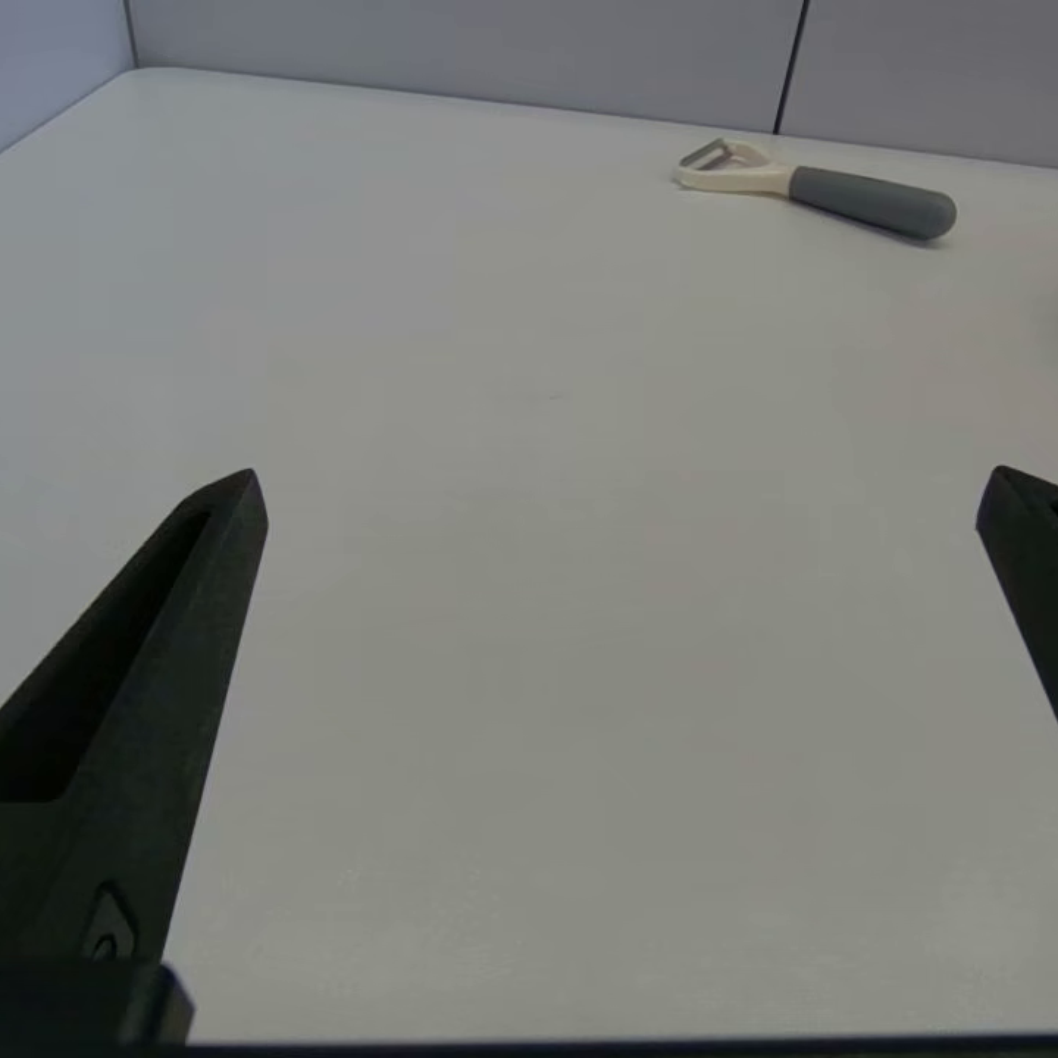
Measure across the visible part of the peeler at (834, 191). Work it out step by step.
Real span ≈ 14.9 cm
Opposite edges: (685, 157), (954, 219)
Span in the image = √((954 - 685)² + (219 - 157)²) = 276 px
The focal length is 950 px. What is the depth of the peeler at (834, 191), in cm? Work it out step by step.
Distance from the camera = focal length · real span / span in the image = 950 · 14.9 / 276 = 51.3 cm
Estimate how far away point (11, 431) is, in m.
0.297
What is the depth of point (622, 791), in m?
0.216
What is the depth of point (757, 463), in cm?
31.9
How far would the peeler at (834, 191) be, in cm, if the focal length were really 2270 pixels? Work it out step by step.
Distance from the camera = focal length · real span / span in the image = 2270 · 14.9 / 276 = 122.5 cm
